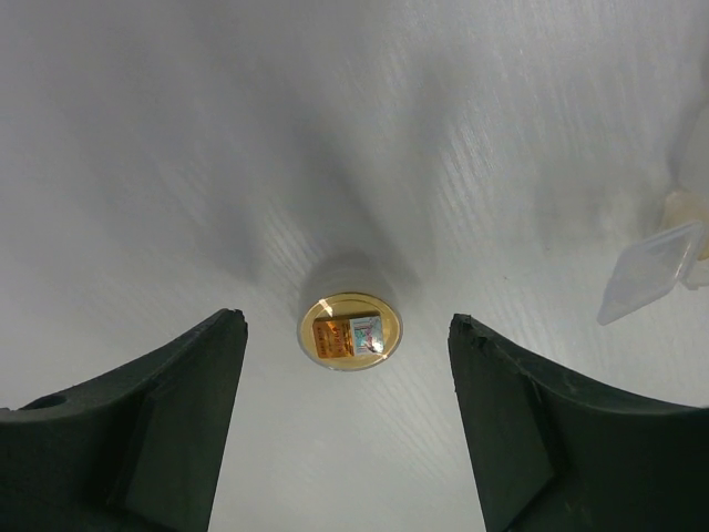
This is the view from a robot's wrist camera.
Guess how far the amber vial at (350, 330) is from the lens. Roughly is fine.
Around 158 millimetres.

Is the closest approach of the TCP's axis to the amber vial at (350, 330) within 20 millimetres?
Yes.

